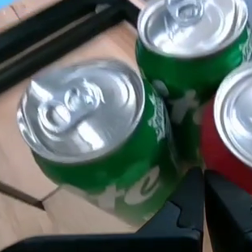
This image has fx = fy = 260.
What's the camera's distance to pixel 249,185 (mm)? ~90 mm
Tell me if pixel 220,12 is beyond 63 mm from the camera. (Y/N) Y
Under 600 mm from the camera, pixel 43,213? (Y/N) Y
